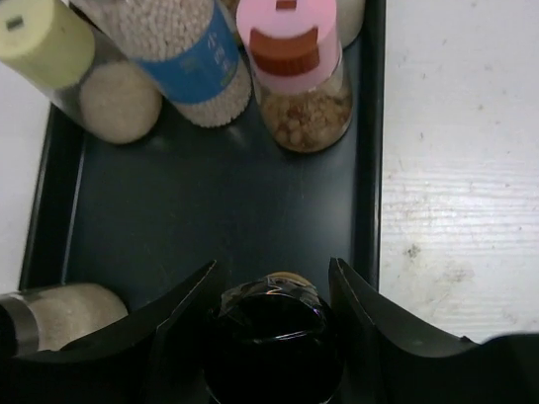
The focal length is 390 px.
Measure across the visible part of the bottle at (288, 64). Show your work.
Real size ≈ 4.5 cm
Endpoints: (253, 71), (341, 55)
Apparent size = √((341 - 253)² + (71 - 55)²) = 89 px
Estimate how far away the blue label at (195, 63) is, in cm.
22.8
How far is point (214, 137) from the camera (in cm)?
28.5
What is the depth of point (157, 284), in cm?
27.2
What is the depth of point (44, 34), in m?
0.19
